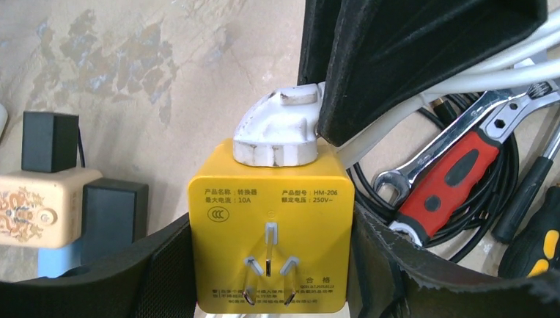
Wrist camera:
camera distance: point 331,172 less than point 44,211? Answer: yes
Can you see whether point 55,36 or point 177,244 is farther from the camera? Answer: point 55,36
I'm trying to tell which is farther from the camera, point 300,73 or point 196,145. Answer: point 196,145
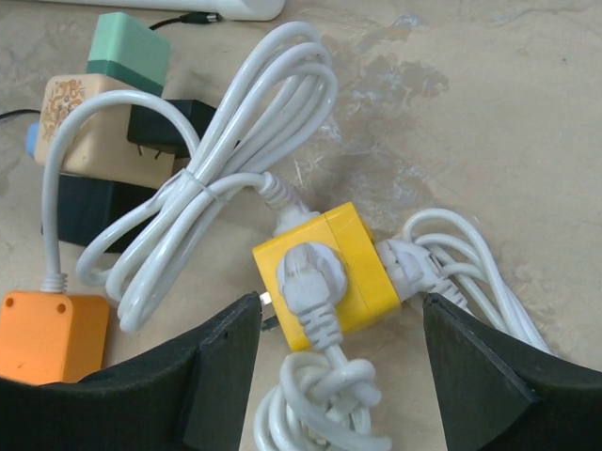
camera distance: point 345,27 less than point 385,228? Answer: no
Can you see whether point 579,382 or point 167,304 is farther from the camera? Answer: point 167,304
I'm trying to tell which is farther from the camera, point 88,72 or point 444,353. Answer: point 88,72
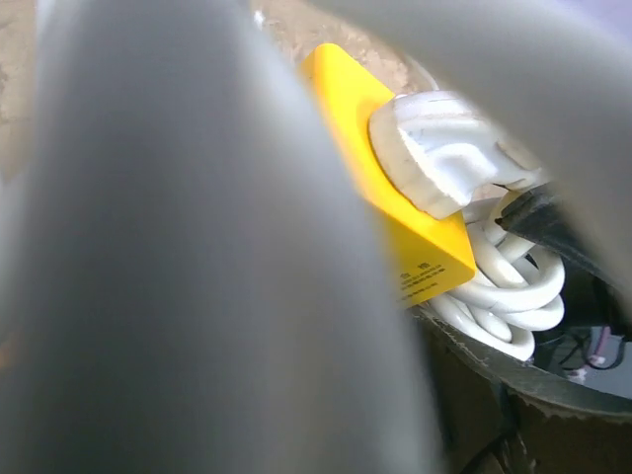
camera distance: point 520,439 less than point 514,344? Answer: yes
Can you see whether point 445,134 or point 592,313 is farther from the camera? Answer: point 592,313
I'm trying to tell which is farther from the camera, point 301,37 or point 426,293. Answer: point 301,37
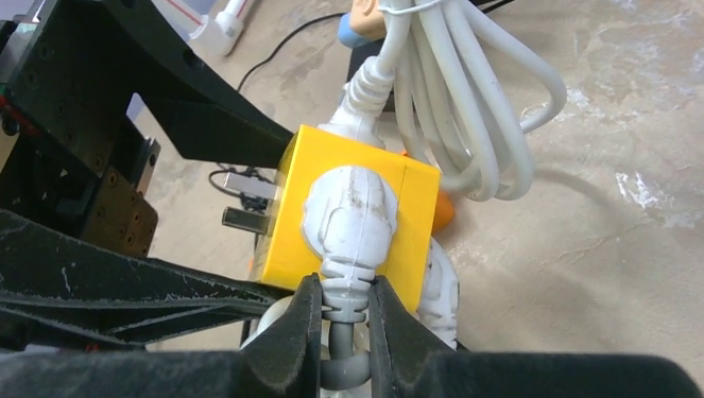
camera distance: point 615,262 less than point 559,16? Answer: yes
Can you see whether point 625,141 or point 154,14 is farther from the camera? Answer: point 625,141
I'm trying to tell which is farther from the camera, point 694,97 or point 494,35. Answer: point 694,97
